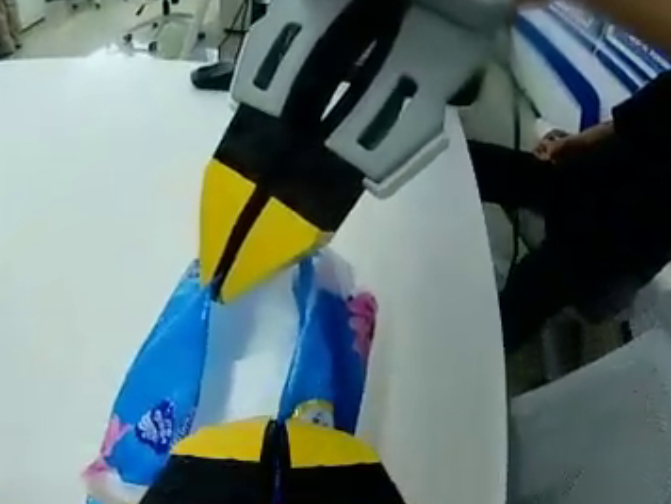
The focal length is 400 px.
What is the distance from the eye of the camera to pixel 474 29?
99 millimetres

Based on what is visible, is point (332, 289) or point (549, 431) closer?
point (332, 289)

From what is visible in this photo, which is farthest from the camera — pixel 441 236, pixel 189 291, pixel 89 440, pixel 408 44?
pixel 441 236

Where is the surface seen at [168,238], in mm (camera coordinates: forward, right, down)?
(366, -163, -12)

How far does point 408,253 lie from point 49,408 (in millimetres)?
365

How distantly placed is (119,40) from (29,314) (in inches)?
109.37

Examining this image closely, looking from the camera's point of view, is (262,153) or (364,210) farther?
(364,210)

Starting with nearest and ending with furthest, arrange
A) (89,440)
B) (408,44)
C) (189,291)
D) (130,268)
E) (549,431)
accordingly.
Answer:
(408,44) < (189,291) < (89,440) < (549,431) < (130,268)

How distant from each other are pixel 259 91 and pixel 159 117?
44.9 cm

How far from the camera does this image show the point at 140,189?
0.400m

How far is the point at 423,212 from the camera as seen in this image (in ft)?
1.485

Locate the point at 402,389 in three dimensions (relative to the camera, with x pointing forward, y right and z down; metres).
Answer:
(0.314, 0.058, 0.114)

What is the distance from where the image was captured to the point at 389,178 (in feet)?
0.391

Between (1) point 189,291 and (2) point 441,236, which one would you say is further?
(2) point 441,236

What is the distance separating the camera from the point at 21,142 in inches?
16.49

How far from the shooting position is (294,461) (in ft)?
0.265

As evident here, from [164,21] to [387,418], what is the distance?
2.893 metres

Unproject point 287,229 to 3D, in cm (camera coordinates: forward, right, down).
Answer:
(12.5, -1.5, -0.7)

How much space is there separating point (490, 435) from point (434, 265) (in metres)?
0.181

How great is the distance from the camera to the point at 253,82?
4.81 inches

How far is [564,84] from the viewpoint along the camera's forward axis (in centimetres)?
195.2

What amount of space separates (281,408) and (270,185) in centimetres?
7.4

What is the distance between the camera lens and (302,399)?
12.9 centimetres
